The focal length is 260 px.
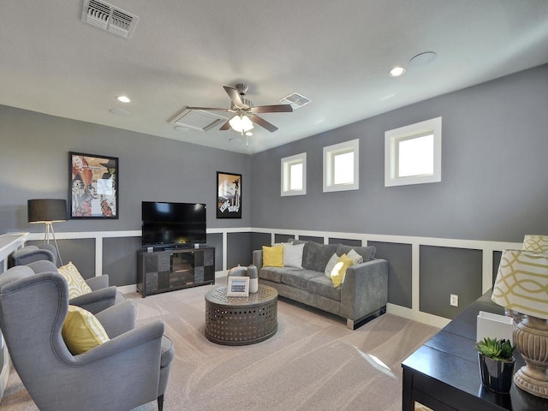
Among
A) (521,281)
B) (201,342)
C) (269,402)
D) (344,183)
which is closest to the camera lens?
(521,281)

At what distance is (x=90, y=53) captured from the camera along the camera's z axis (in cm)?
235

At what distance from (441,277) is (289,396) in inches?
92.2

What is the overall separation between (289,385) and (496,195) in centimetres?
282

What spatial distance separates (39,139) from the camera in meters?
3.78

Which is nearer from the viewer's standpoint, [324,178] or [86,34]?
[86,34]

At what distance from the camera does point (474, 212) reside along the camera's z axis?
290cm

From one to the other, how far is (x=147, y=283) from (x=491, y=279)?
4665 millimetres

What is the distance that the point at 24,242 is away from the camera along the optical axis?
11.3ft

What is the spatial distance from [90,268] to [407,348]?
4569 millimetres

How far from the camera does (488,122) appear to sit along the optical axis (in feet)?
9.27

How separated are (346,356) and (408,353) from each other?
623 mm

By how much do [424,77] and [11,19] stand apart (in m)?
3.68

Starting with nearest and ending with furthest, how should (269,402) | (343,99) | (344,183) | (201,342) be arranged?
(269,402) < (201,342) < (343,99) < (344,183)

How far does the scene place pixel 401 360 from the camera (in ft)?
7.76

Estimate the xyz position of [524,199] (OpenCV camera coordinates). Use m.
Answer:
(2.52, -0.06, 2.59)

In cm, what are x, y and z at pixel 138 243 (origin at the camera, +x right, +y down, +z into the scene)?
(-244, 68, 463)

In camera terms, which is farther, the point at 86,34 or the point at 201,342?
the point at 201,342

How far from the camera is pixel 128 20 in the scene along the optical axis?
77.0 inches

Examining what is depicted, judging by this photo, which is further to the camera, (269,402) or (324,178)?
(324,178)

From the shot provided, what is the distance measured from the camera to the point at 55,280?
124cm

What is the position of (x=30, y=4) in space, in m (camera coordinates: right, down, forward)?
(-1.71, -1.41, 1.81)

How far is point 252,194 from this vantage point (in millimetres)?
6219
